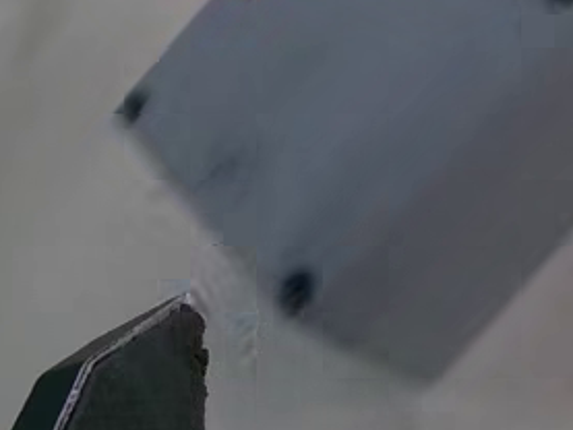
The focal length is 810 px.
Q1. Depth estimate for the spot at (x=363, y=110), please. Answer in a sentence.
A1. That's 0.14 meters.

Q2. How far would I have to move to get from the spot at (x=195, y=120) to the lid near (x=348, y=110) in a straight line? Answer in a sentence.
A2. My estimate is 0.03 meters.

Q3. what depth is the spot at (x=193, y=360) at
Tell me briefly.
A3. Estimated at 0.10 meters.

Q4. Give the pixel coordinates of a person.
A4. I'd need a view that shows the person, and this one doesn't.

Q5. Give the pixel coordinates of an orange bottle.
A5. No orange bottle in view, so I can't say.

